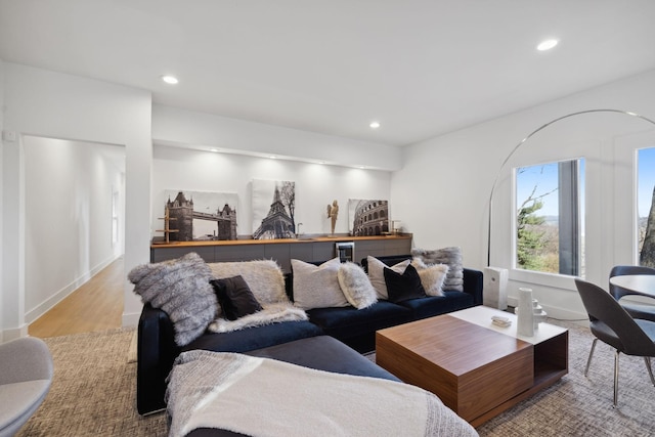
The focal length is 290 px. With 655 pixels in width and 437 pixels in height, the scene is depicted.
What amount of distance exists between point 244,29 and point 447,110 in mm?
2954

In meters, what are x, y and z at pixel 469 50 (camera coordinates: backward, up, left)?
(-2.65, 1.55, -1.31)

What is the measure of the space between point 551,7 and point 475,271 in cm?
260

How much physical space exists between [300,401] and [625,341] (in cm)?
215

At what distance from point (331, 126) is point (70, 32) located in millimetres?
3289

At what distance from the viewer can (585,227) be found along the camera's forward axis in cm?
348

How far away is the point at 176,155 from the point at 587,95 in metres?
5.57

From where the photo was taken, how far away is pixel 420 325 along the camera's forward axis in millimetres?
2350

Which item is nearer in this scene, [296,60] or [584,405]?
[584,405]

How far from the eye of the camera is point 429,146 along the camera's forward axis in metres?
5.55

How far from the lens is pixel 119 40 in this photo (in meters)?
2.52

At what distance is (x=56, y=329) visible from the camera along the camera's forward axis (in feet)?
10.8

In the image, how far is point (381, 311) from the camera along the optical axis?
274cm

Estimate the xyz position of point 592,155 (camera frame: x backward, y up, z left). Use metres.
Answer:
(-3.44, 0.76, -3.17)

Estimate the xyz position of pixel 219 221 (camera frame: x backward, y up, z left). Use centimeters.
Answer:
(-464, -5, 174)

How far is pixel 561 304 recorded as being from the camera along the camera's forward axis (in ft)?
12.1

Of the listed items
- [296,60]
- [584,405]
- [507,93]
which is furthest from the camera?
[507,93]

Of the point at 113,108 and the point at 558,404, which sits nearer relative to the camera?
the point at 558,404

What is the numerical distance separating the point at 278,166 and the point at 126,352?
3473 mm

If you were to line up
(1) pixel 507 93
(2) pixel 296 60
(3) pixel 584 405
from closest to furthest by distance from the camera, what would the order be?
(3) pixel 584 405 → (2) pixel 296 60 → (1) pixel 507 93

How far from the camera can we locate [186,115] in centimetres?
409

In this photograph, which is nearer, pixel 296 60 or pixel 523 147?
pixel 296 60

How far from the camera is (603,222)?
333cm
